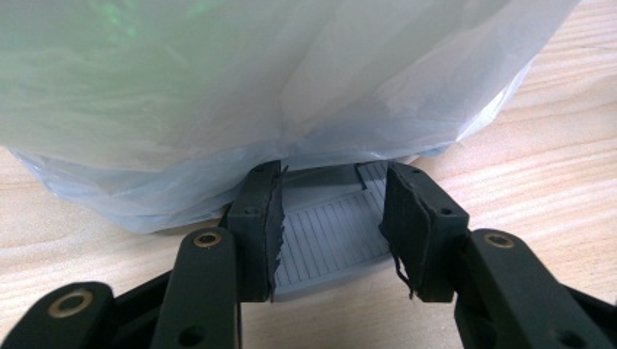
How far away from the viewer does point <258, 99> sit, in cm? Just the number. 8.0
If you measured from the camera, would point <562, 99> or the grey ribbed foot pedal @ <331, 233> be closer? grey ribbed foot pedal @ <331, 233>
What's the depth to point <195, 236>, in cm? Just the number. 7.0
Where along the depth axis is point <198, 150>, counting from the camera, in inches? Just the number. 3.5
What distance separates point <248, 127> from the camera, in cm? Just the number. 8.7
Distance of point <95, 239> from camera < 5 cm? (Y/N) N
